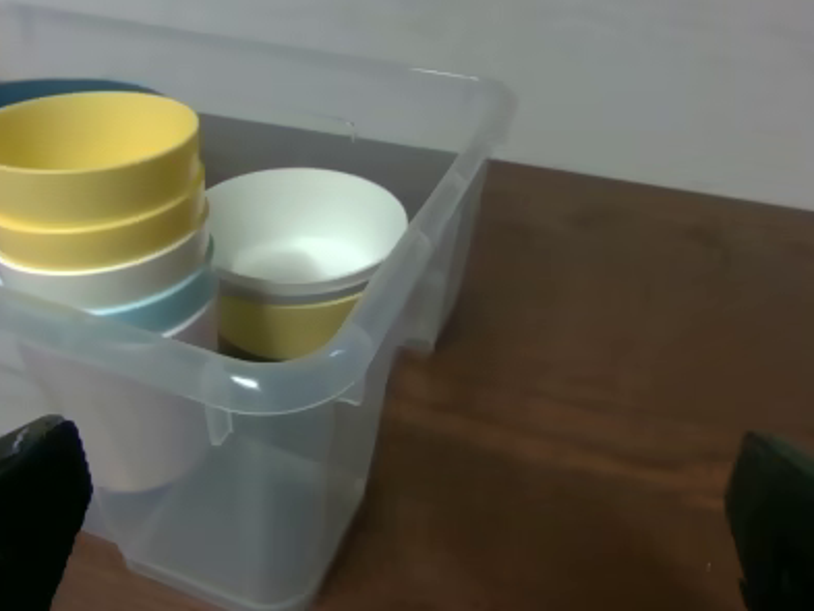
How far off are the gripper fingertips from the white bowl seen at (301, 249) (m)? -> The white bowl seen at (301, 249) lies roughly 0.300m from the fingertips.
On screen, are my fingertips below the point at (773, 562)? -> No.
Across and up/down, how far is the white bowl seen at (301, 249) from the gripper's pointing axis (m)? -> Aligning the claw with the white bowl seen at (301, 249) in the tool frame takes 0.058m to the left and 0.098m down.
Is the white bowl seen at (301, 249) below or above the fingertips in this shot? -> In the shot, the white bowl seen at (301, 249) is above the fingertips.
